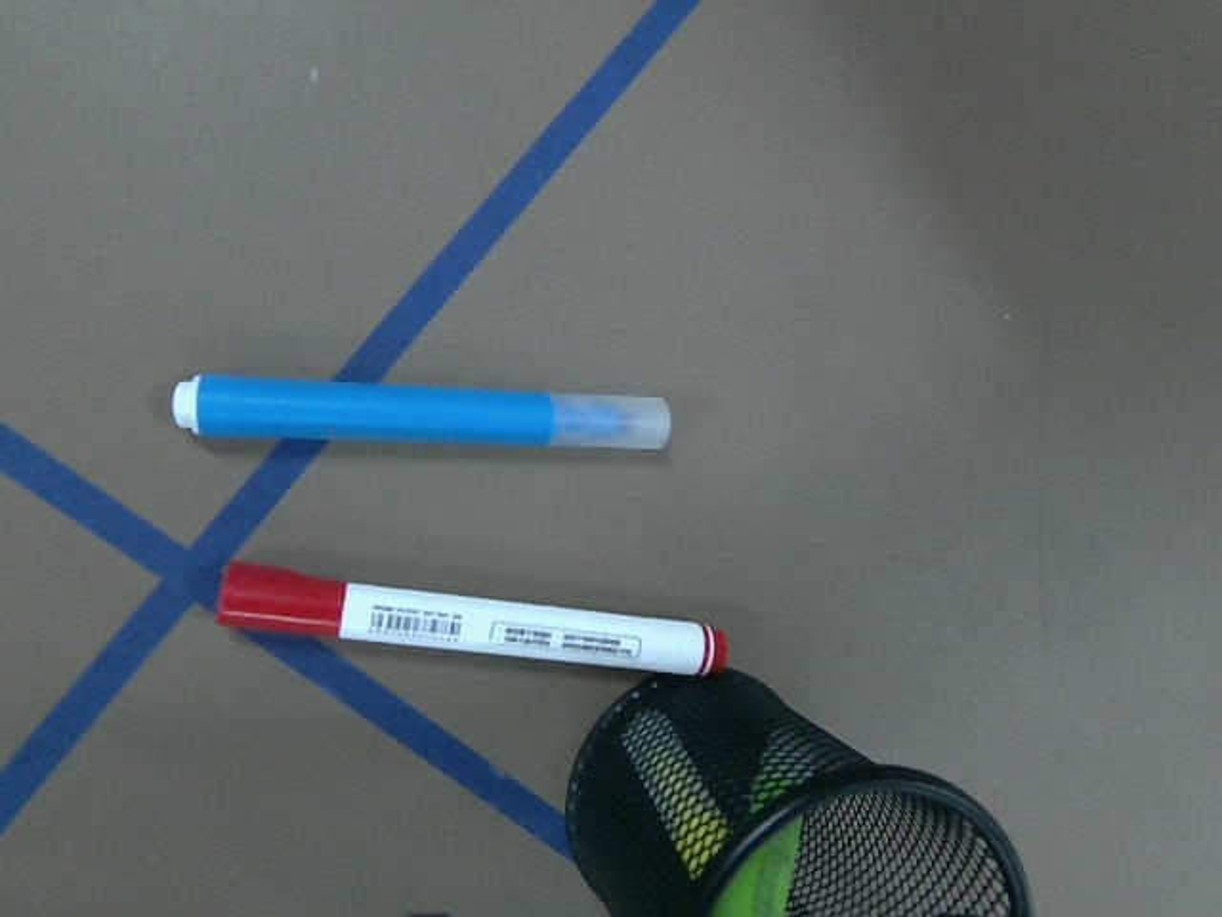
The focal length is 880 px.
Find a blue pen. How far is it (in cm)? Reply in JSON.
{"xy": [214, 405], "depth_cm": 22.3}
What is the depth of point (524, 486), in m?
0.260
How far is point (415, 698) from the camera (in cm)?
25.2
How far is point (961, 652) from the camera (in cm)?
30.7
